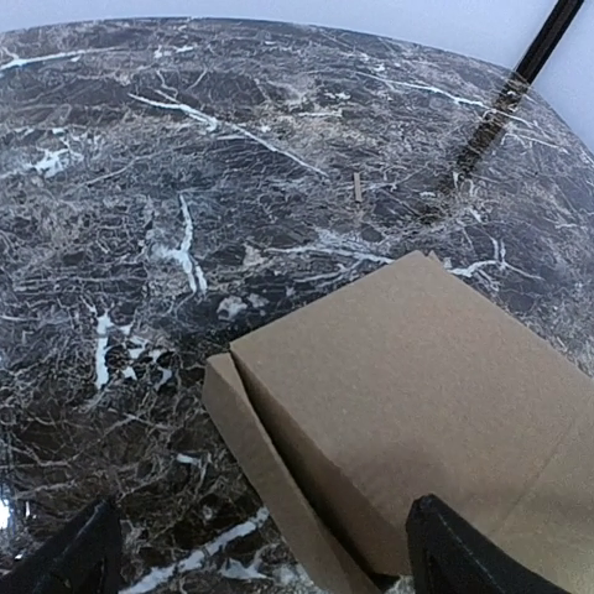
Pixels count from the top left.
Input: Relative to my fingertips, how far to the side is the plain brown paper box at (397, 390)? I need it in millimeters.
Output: Probably 42 mm to the right.
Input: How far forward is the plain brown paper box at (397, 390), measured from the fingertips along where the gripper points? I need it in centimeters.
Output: Looks like 4.4 cm.
